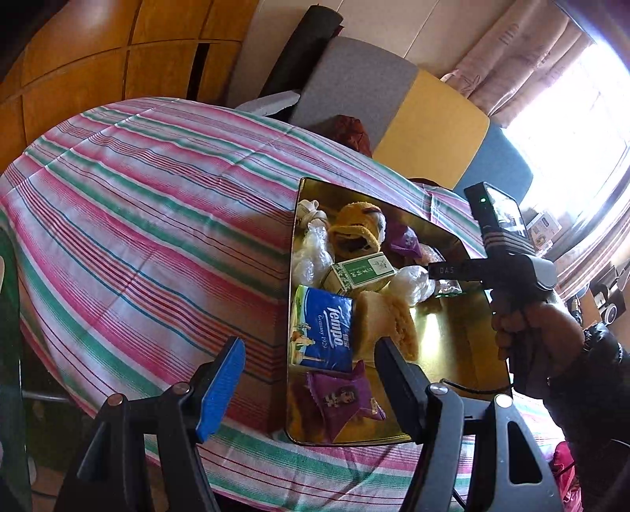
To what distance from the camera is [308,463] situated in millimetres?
146

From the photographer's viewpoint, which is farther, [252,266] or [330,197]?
[330,197]

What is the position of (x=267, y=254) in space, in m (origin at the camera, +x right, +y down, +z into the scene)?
(-0.045, -0.021, 0.254)

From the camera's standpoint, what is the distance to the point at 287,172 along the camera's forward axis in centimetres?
35.9

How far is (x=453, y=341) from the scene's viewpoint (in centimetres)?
27.5

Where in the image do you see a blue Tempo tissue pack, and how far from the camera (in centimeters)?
(323, 335), 18.6 centimeters

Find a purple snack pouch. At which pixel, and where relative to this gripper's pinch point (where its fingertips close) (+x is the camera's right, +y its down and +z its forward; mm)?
(342, 398), offset (24, 53, 24)

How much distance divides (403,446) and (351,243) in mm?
217

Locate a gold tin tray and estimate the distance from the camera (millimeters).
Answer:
(465, 347), 275 millimeters

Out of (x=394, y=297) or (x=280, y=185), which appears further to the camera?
(x=280, y=185)

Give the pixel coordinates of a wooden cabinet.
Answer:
(98, 59)

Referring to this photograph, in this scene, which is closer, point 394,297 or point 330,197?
point 394,297

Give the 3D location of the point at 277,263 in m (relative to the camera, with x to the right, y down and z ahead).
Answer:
(-0.034, -0.012, 0.253)

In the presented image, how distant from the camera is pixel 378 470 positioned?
6.06 inches

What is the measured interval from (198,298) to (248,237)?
9.3cm

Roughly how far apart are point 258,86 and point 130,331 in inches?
53.00

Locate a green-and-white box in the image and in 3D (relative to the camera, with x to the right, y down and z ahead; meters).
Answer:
[360, 271], at (0.050, -0.003, 0.233)

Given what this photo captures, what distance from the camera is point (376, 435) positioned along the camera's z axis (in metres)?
0.176

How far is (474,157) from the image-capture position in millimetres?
765

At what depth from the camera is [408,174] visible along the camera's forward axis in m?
0.890

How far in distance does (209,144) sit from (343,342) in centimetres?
37.1

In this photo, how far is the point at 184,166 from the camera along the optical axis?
0.290m
